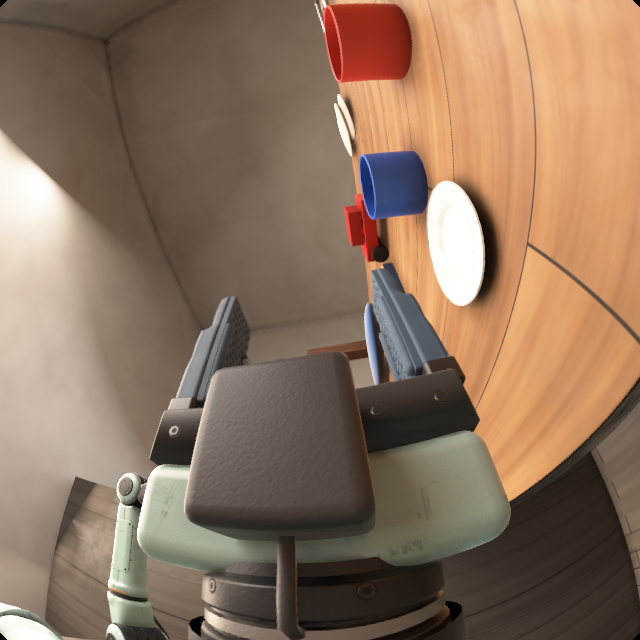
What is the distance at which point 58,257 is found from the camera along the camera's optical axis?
3.325 feet

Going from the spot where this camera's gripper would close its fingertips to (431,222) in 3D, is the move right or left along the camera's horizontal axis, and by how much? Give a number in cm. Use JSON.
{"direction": "right", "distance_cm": 11.9}

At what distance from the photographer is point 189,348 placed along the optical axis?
8.130 feet

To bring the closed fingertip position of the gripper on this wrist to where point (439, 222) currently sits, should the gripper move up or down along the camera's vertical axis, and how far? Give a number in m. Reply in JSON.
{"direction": "up", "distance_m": 0.083}

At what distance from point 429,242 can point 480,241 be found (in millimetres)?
102

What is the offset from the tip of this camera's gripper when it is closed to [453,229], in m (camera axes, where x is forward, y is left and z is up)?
(0.052, -0.126, 0.070)

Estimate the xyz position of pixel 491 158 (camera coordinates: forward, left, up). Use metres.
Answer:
(0.130, -0.113, 0.107)

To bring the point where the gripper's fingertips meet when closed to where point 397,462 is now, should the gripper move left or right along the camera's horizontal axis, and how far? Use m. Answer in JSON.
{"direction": "right", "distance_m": 0.025}

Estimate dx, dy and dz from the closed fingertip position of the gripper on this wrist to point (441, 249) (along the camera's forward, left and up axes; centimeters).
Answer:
(8.5, -12.8, 5.9)

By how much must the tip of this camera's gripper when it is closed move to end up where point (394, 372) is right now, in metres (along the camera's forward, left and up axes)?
(-0.041, -0.041, -0.034)

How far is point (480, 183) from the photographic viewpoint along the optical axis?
0.154 meters

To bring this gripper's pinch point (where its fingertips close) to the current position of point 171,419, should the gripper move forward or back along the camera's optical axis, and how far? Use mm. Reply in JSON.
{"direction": "back", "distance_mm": 84}

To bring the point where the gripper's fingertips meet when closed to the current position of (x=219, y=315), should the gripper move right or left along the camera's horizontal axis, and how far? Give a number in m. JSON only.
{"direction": "left", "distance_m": 0.045}

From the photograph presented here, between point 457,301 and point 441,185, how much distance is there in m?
0.104

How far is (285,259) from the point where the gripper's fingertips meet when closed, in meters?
2.283

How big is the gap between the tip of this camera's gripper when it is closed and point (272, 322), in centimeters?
266.3

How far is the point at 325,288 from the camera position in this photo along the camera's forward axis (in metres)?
2.560

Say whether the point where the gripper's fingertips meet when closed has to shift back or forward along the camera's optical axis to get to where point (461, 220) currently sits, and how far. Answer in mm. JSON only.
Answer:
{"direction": "forward", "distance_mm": 34}

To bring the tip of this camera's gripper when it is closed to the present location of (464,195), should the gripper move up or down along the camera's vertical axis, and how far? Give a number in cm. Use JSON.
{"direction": "up", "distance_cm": 8.1}

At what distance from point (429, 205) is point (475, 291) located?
105 mm
